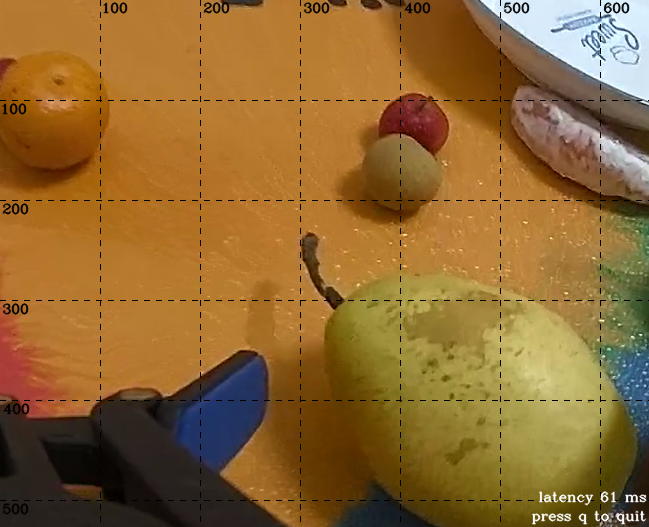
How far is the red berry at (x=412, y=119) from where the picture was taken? 236 mm
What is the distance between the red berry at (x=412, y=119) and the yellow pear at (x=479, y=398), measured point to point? 132 mm
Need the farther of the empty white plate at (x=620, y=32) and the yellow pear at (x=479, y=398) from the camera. the empty white plate
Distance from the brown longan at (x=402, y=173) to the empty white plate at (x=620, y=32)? 197 mm
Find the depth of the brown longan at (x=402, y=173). 220 mm
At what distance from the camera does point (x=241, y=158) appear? 242 mm
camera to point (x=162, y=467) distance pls 82 mm
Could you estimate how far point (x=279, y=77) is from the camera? 272 mm
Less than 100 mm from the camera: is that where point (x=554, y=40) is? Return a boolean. false
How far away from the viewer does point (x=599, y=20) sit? 326 mm
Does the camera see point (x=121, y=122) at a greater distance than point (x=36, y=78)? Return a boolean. true
